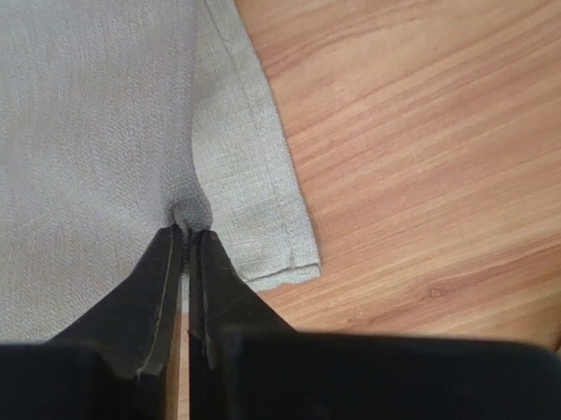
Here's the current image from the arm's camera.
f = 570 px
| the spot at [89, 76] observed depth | 215 mm. |
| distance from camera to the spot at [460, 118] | 240 mm. |
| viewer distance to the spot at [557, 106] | 241 mm. |
